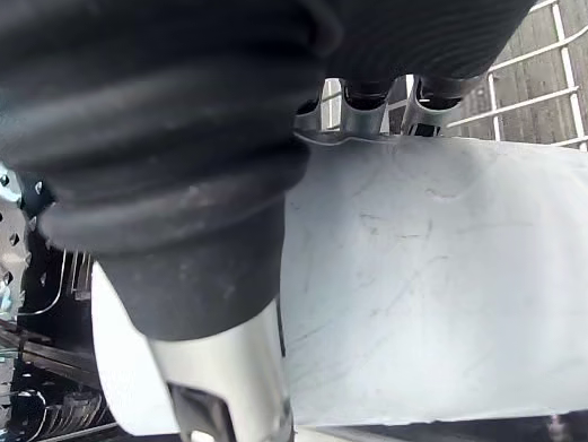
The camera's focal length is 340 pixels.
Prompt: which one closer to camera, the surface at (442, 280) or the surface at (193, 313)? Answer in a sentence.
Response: Depth-wise, of the surface at (442, 280) and the surface at (193, 313), the nearer is the surface at (193, 313).

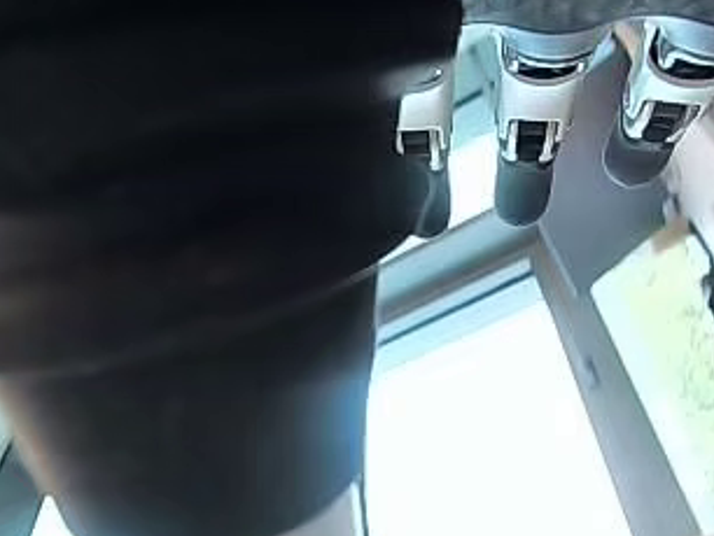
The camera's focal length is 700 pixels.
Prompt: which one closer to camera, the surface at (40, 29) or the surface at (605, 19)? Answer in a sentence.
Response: Depth-wise, of the surface at (40, 29) and the surface at (605, 19), the nearer is the surface at (40, 29).

